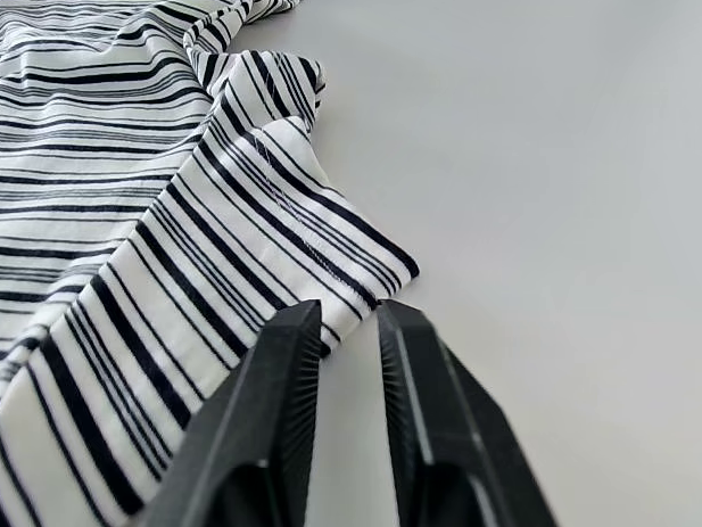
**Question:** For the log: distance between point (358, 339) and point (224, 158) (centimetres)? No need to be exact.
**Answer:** 9

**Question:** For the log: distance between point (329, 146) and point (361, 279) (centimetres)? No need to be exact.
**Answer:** 7

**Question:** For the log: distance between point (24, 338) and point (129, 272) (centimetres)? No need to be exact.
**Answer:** 3

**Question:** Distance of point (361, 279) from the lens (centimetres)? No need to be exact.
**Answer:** 12

